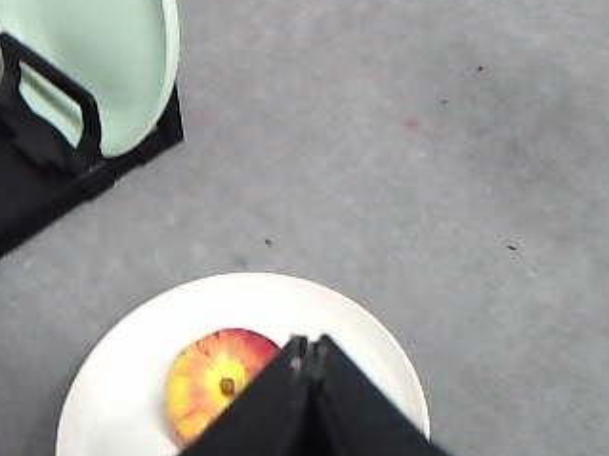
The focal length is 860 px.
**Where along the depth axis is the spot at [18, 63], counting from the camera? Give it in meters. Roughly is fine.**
0.63 meters

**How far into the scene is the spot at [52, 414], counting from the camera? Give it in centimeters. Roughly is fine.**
51 centimeters

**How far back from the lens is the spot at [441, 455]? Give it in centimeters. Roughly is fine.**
9 centimeters

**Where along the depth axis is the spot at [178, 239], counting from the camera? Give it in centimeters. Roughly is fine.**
59 centimeters

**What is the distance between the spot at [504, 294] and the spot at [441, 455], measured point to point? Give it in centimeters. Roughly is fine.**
48 centimeters

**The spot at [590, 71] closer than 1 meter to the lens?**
Yes

